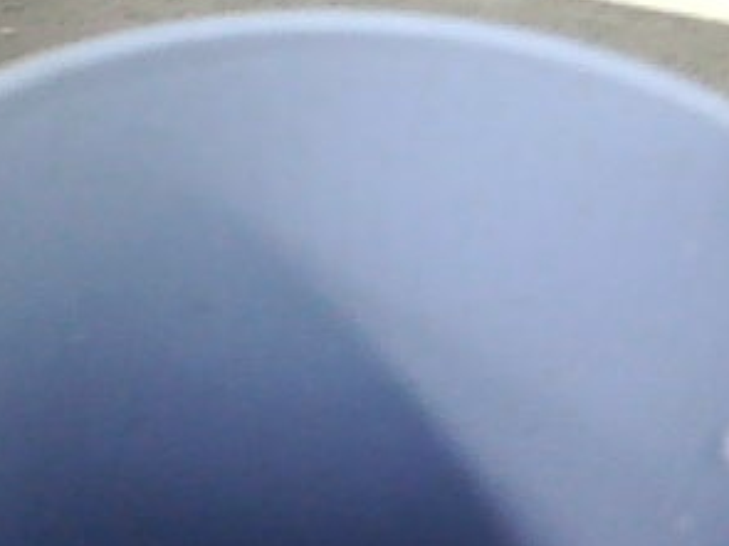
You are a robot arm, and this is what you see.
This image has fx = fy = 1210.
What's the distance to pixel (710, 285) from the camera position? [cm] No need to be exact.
10 centimetres
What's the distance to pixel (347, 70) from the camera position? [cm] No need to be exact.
11 centimetres
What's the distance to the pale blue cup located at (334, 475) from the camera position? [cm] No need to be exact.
13 centimetres
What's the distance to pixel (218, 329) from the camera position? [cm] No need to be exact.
12 centimetres
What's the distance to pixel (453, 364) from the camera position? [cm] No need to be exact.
12 centimetres
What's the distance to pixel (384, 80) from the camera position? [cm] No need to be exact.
11 centimetres
